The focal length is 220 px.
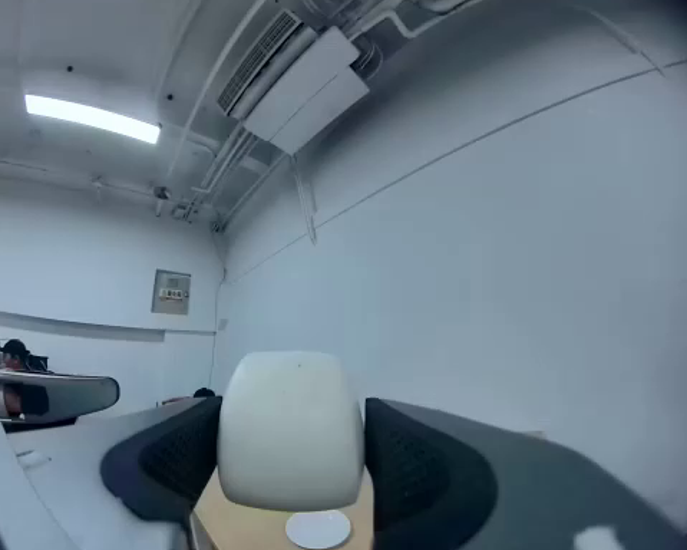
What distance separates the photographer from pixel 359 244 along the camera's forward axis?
129.4cm

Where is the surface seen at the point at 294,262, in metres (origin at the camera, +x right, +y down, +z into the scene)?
(-0.364, -0.101, 1.607)

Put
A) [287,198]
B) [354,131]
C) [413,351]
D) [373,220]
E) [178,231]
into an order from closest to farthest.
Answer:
[413,351] < [373,220] < [354,131] < [287,198] < [178,231]

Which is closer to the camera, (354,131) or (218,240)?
(354,131)

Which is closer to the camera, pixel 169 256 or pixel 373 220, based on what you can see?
pixel 373 220

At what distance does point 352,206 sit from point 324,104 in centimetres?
71.3

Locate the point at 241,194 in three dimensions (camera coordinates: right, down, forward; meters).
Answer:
(-1.122, -0.945, 2.236)

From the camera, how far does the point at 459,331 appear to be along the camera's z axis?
0.894 meters

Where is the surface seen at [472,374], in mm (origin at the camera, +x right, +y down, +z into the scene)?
(556, 395, 819)

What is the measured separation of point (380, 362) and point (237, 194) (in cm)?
225.6

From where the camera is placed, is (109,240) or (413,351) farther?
(109,240)

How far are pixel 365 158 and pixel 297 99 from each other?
0.579 m

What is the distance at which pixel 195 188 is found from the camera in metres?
1.751

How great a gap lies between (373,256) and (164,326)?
2.088 meters

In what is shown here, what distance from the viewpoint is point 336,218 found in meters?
1.442

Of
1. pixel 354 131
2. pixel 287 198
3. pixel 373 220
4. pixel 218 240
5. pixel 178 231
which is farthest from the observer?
pixel 218 240

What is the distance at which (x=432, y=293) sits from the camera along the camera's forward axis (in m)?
1.000

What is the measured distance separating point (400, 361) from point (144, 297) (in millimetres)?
2319

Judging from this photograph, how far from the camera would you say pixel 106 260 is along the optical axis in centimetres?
133.9

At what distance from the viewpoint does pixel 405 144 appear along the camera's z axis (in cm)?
123.4

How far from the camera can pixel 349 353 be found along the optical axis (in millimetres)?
1182

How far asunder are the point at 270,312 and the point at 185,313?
1.091m

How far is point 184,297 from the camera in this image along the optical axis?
1918 millimetres
